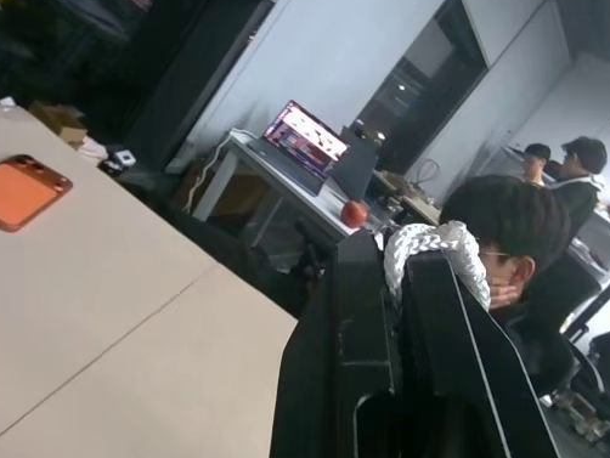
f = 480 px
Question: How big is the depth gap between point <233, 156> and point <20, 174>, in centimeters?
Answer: 114.5 centimetres

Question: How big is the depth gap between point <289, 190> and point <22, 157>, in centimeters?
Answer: 98.1 centimetres

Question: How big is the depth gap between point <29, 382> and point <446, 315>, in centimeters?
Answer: 32.1 centimetres

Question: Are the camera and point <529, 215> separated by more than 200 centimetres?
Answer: no

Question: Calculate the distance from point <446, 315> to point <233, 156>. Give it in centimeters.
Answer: 173.0 centimetres

